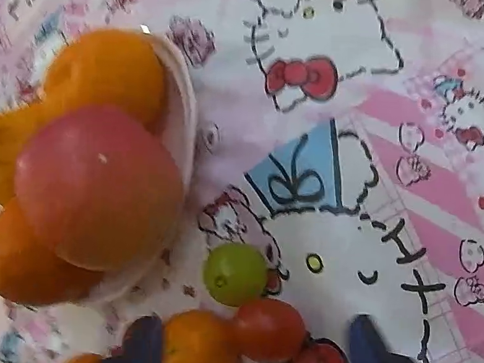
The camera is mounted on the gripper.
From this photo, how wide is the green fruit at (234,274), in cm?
3.0 cm.
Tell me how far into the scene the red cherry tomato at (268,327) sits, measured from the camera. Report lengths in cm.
16.2 cm.
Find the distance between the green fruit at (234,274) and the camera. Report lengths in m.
0.174 m.
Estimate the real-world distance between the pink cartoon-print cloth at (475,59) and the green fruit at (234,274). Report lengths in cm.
14.9 cm.
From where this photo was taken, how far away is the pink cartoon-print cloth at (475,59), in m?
0.137 m.
